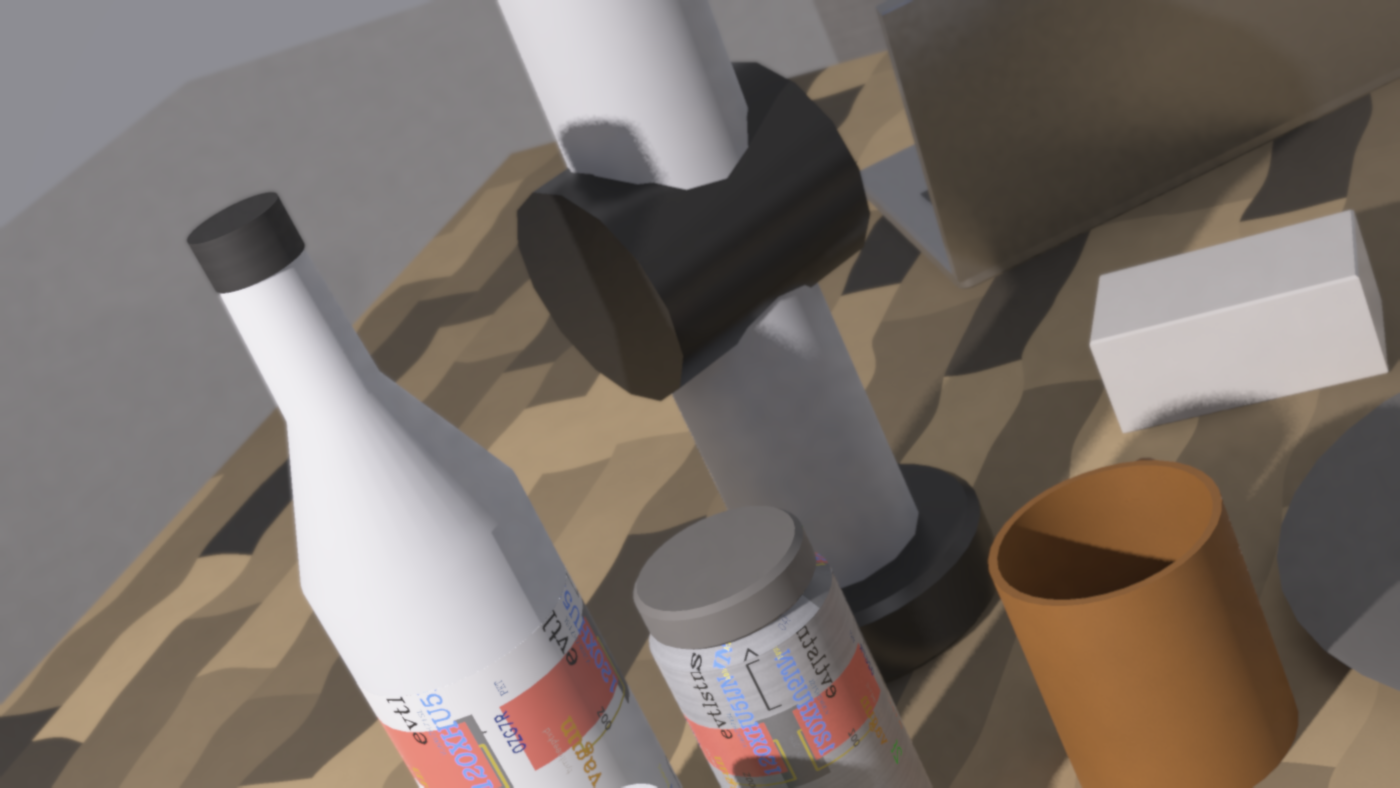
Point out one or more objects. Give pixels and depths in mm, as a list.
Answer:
- mug (1149, 645): 637 mm
- bottle (424, 549): 611 mm

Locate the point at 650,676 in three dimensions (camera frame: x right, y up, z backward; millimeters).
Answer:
(-21, -121, -876)

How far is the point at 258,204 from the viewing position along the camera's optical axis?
599mm

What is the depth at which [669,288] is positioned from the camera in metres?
0.72

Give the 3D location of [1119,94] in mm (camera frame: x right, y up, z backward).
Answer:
(210, 150, -1019)

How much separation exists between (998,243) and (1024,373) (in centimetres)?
11.2

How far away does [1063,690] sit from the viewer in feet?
2.17

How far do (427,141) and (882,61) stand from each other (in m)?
3.39

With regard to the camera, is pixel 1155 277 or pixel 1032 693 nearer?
pixel 1032 693

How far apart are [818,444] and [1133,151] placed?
0.35 m

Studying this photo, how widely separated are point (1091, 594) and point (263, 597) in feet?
1.79

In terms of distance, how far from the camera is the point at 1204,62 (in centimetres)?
102.4

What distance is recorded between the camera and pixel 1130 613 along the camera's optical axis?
0.63 metres

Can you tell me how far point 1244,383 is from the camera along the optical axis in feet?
2.82

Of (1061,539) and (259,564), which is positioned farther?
(259,564)

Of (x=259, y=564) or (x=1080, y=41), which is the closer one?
(x=1080, y=41)

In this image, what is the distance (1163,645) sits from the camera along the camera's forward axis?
63.8cm

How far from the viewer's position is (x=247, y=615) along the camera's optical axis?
3.597ft
